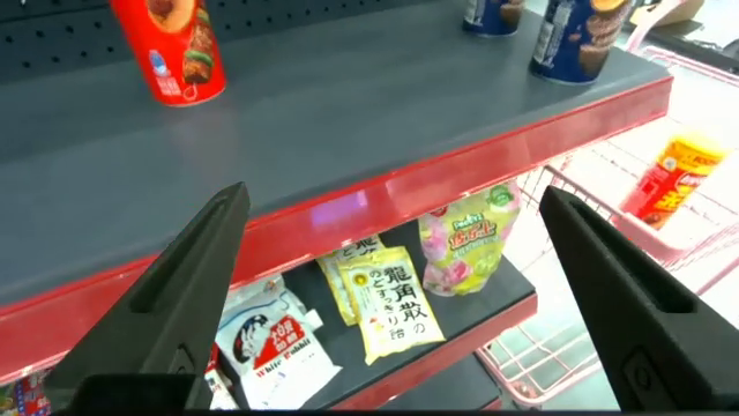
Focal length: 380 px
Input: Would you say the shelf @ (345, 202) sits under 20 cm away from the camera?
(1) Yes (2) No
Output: 2
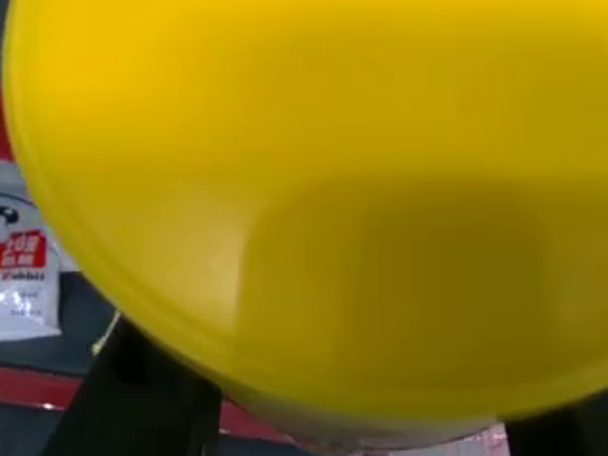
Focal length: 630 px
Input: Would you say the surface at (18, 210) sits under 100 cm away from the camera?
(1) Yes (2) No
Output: 1
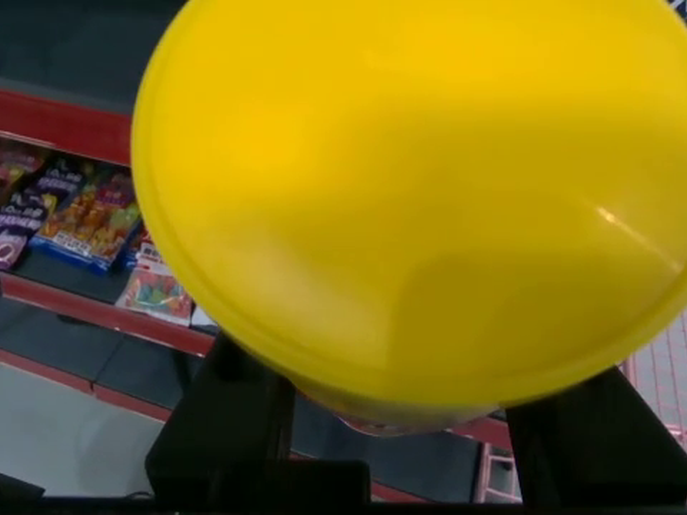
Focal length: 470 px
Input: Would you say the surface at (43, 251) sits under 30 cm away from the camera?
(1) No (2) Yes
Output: 1
